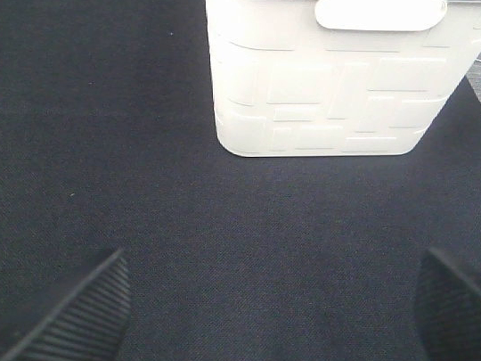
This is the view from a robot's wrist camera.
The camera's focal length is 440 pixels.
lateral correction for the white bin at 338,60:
right
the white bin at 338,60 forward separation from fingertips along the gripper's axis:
24.4 cm
